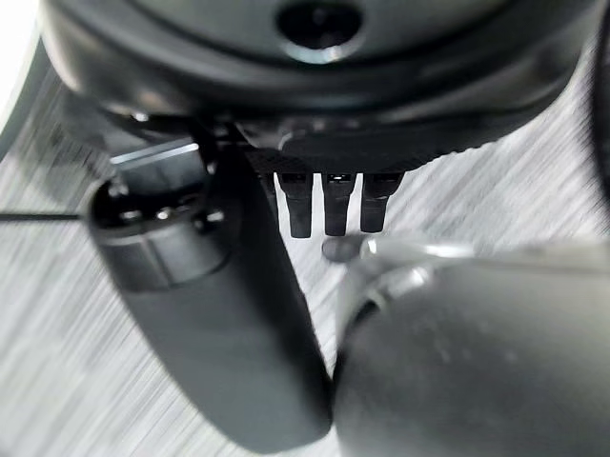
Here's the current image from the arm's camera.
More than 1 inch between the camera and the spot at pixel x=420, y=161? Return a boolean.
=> True
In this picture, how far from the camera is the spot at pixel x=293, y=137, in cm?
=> 6.2 centimetres.
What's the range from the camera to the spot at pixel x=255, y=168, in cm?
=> 7.9 centimetres.
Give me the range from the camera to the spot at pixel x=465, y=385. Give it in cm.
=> 6.8 centimetres.
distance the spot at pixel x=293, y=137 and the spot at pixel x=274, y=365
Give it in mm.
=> 54 millimetres.
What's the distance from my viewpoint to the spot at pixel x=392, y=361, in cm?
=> 8.1 centimetres.
